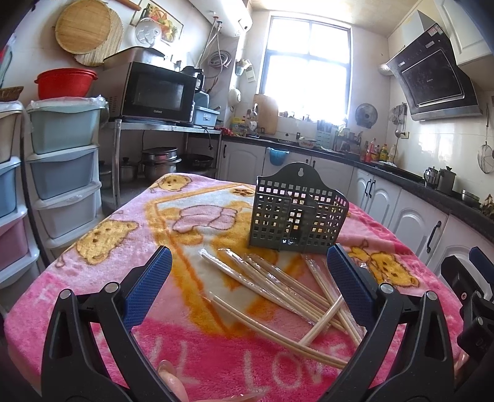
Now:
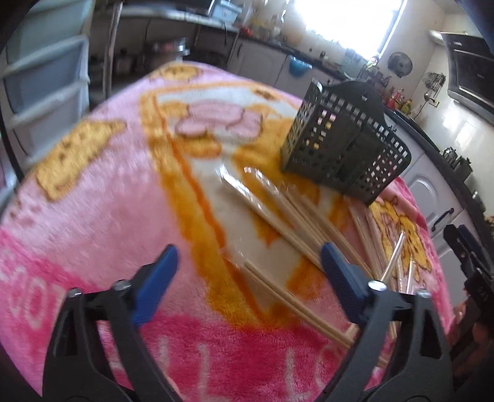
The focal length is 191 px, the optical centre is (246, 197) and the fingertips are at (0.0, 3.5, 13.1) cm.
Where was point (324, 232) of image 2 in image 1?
[279, 280]
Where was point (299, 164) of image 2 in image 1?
[258, 239]
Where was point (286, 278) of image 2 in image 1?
[245, 307]
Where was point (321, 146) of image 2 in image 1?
[270, 222]
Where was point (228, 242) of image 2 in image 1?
[205, 289]
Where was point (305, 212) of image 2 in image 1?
[262, 270]
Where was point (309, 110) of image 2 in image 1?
[258, 199]
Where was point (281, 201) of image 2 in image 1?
[243, 265]
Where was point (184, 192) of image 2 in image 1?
[178, 264]
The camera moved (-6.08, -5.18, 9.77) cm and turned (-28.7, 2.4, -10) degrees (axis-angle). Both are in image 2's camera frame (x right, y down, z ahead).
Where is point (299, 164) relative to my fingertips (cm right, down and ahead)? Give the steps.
Same point in image 1: (258, 239)
Lens distortion: small
Without the rotation = (258, 239) rotated by (28.7, -2.4, 10) degrees = (251, 142)
Parallax in x = 251 - 299 = -48 px
Pixels from centre = 251 - 246 = 5 px
Depth = (focal length * move right - pixels from centre * move ahead) / parallax = (191 * (-6.08) - 5 * 9.77) / (-48) = (-1161.28 - 48.85) / (-48) = -1210.13 / (-48) = 25.2 cm
Right of the camera ~ 7.3 cm
Down from the camera ~ -4.6 cm
Offset = (right, down, depth) - fingertips = (7.3, -4.6, 25.2) - (0.0, 3.5, 13.1) = (7.3, -8.1, 12.1) cm
Between the fingers? no
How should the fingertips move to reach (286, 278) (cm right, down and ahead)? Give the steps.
Same point in image 1: (245, 307)
Lens distortion: too large to triangulate
Estimated depth ~ 15.2 cm
Right of the camera ~ 3.5 cm
Down from the camera ~ 7.0 cm
Offset = (right, down, depth) - fingertips = (3.5, 7.0, 15.2) - (0.0, 3.5, 13.1) = (3.5, 3.5, 2.1) cm
Between the fingers? no
